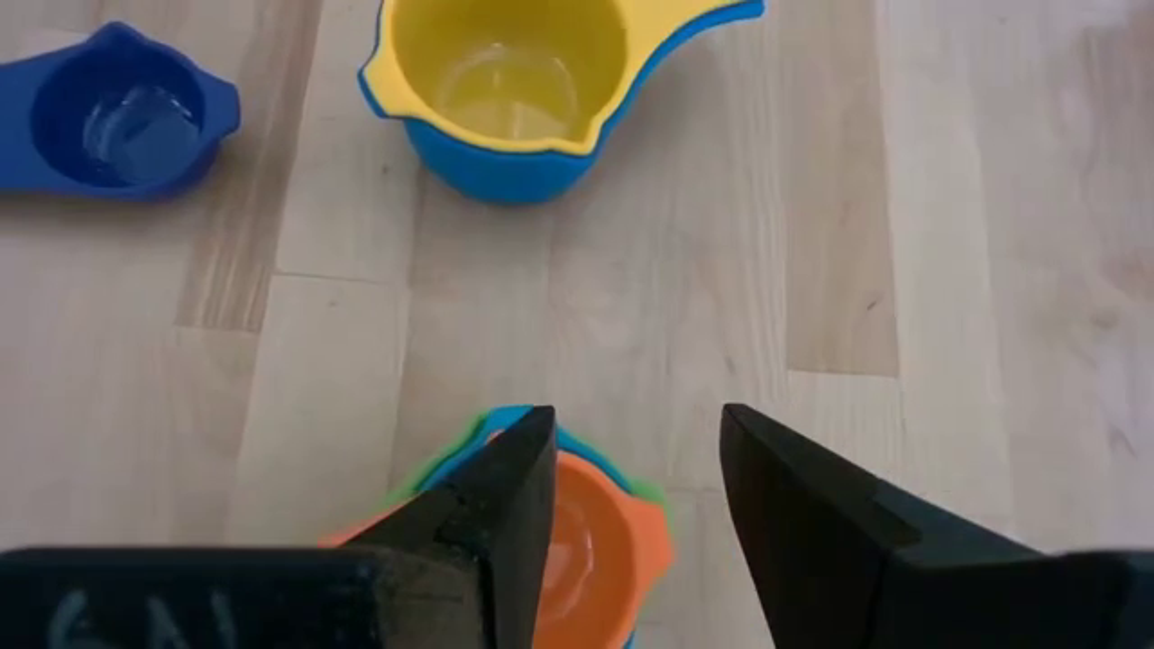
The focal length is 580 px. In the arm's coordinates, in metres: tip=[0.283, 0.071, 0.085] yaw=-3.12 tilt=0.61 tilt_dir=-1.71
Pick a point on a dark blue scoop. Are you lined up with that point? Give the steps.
Dark blue scoop: pixel (118, 116)
Where the gripper would land if lowered vertically: (598, 441)
Error right in the picture ≈ -0.155 m
Error up in the picture ≈ 0.104 m
Picture right, in the arm's axes = (cos(yaw), sin(yaw)) = (cos(-3.12), sin(-3.12)) = (-1.000, -0.022)
Picture up, in the arm's axes = (-sin(yaw), cos(yaw)) = (0.022, -1.000)
Move = error right · picture right + error up · picture up = -0.155 · (-1.000, -0.022) + 0.104 · (0.022, -1.000) = (0.157, -0.101) m
New position = tip + move = (0.283, 0.071) + (0.157, -0.101) = (0.440, -0.030) m
Length of the move = √(0.157² + (-0.101)²) = 0.187 m
Lined up (within 0.02 m)? 0.187 ≥ 0.02, so no
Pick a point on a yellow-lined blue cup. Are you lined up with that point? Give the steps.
Yellow-lined blue cup: pixel (507, 78)
Where the gripper would land if lowered vertically: (598, 441)
Error right in the picture ≈ -0.029 m
Error up in the picture ≈ 0.135 m
Picture right, in the arm's axes = (cos(yaw), sin(yaw)) = (cos(-3.12), sin(-3.12)) = (-1.000, -0.022)
Picture up, in the arm's axes = (-sin(yaw), cos(yaw)) = (0.022, -1.000)
Move = error right · picture right + error up · picture up = -0.029 · (-1.000, -0.022) + 0.135 · (0.022, -1.000) = (0.032, -0.134) m
New position = tip + move = (0.283, 0.071) + (0.032, -0.134) = (0.315, -0.063) m
Length of the move = √(0.032² + (-0.134)²) = 0.138 m
Lined up (within 0.02 m)? 0.138 ≥ 0.02, so no
